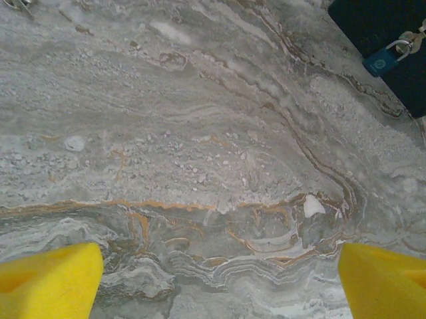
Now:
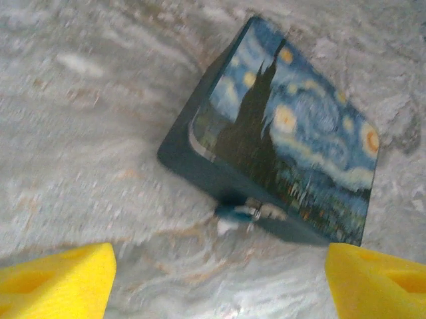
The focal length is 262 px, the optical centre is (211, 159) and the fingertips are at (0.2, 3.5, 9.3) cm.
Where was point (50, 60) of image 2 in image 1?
[144, 26]
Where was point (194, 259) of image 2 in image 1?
[281, 240]
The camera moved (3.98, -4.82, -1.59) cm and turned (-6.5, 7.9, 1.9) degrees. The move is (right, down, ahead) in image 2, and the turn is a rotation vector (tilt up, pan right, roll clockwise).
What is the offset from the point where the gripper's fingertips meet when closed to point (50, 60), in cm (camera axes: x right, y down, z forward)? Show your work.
In image 1: (144, 26)
Lens distortion: small
Without the rotation = (144, 26) rotated by (6.5, -7.9, -1.9) degrees = (92, -19)
Parallax in y = -19 - 60 = -79 px
Pixels from centre = -19 - 159 = -178 px
Depth = (focal length * move down - pixels from centre * move ahead) / parallax = (262 * (-4.82) - (-178) * (-1.59)) / (-79) = (-1262.84 - 283.02) / (-79) = -1545.86 / (-79) = 19.6 cm
Right of the camera: about -12.3 cm
Down from the camera: about -7.5 cm
From the fingertips = (right, down, depth) - fingertips = (-12.3, -7.5, 19.6) - (0.2, 3.5, 9.3) = (-12.5, -11.0, 10.3) cm
Would the fingertips close on that exact spot? no
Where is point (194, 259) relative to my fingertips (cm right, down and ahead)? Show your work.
In image 1: (281, 240)
Lens distortion: small
Without the rotation = (281, 240) rotated by (6.5, -7.9, -1.9) degrees = (244, 205)
Parallax in y = 205 - 259 = -54 px
Pixels from centre = 205 - 159 = 46 px
Depth = (focal length * move down - pixels from centre * move ahead) / parallax = (262 * (-4.82) - 46 * (-1.59)) / (-54) = (-1262.84 - (-73.14)) / (-54) = -1189.7 / (-54) = 22.0 cm
Right of the camera = (x - centre x) * depth / focal length = (194 - 211) * 22.0 / 262 = -1.4 cm
Down from the camera = (y - centre y) * depth / focal length = (259 - 159) * 22.0 / 262 = 8.4 cm
From the fingertips = (right, down, depth) - fingertips = (-1.4, 8.4, 22.0) - (0.2, 3.5, 9.3) = (-1.6, 4.9, 12.7) cm
Would the fingertips close on that exact spot? no
